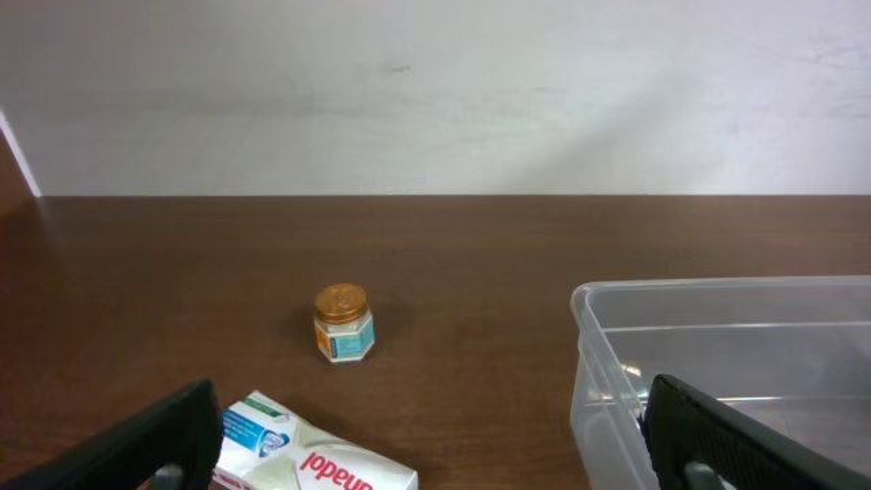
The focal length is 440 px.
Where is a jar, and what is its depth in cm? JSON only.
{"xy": [343, 315], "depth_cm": 32.4}
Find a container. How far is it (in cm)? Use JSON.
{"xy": [764, 339], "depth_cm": 28.9}
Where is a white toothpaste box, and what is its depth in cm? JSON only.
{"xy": [282, 455], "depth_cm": 23.9}
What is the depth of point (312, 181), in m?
0.623
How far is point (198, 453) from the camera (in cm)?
8.6
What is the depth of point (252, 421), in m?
0.257
